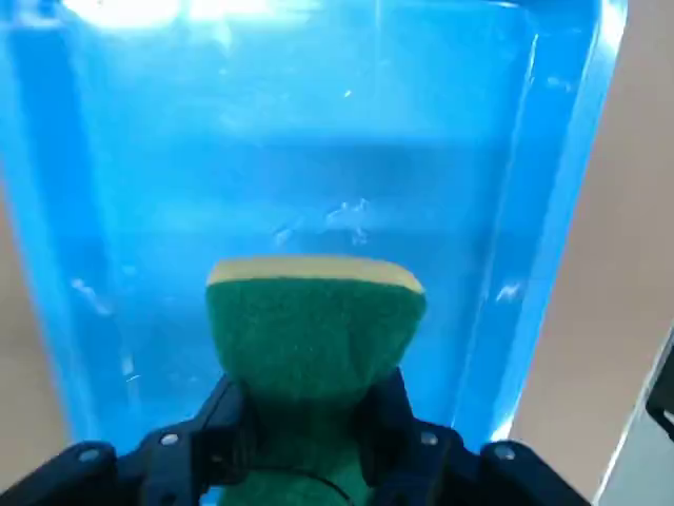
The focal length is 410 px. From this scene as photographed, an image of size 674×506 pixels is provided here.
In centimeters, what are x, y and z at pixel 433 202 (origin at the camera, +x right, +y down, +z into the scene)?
(5.1, -3.0, 22.3)

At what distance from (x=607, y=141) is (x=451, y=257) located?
0.103 metres

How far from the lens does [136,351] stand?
0.241 metres

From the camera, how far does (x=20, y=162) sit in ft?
0.566

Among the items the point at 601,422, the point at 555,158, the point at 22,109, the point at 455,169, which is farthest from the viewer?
the point at 601,422

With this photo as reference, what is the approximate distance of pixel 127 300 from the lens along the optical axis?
228mm

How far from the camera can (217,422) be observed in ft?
0.348

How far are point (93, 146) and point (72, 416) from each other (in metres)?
0.148

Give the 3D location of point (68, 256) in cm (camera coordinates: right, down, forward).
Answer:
(-13.2, 0.0, 19.7)

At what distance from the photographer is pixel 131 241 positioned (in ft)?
0.707

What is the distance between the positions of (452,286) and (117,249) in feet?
0.622

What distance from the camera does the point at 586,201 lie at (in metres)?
0.231

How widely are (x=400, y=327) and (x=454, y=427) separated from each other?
21.1 centimetres

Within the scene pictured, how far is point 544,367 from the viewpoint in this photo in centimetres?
27.7

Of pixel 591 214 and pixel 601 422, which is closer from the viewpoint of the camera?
pixel 591 214

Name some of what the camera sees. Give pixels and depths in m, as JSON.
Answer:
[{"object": "sponge", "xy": [314, 343], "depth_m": 0.114}]

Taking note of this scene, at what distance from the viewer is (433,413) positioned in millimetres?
285
